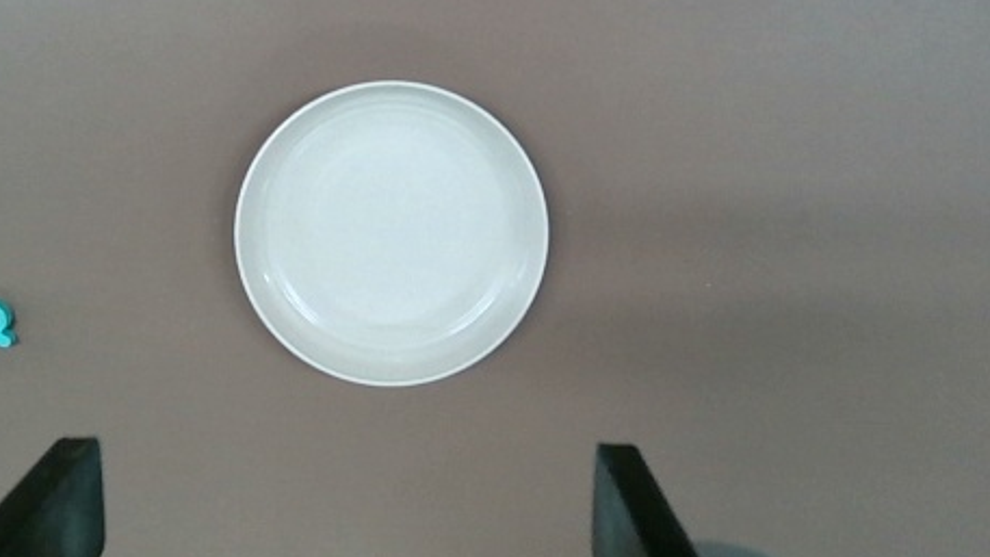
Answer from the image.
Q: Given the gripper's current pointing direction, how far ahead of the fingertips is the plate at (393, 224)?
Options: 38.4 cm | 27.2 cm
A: 38.4 cm
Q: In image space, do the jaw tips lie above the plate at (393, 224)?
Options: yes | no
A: no
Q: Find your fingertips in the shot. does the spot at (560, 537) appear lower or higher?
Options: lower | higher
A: lower
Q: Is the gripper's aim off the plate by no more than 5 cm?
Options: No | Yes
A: Yes
